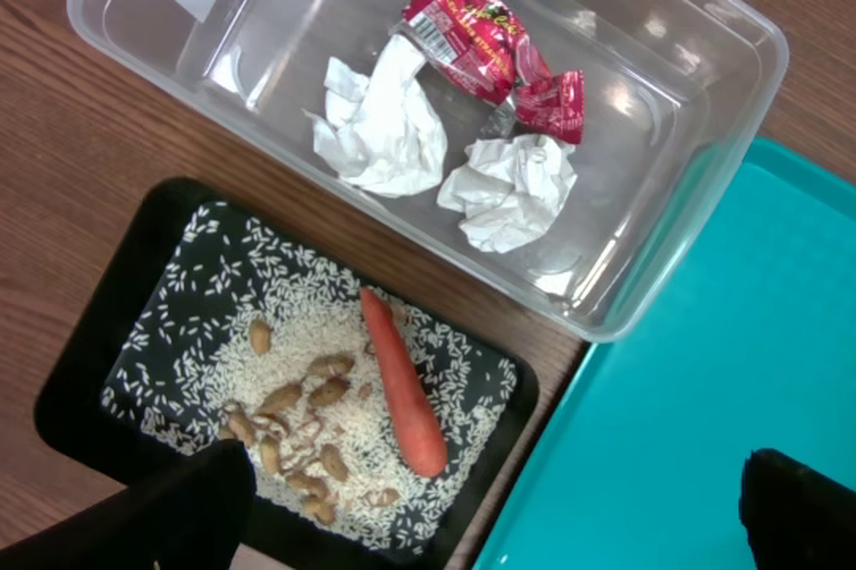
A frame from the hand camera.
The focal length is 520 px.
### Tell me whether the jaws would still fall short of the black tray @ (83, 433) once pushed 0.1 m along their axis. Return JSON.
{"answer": true}

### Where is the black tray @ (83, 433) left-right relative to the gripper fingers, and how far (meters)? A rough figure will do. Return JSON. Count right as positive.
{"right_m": -0.28}

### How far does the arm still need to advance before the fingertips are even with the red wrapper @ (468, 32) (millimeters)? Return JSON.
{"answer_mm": 283}

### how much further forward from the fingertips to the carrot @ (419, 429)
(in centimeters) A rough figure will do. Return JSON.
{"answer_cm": 18}

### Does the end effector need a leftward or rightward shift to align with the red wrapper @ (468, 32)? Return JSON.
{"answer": "left"}

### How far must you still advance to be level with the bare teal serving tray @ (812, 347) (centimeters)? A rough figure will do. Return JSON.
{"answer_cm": 24}

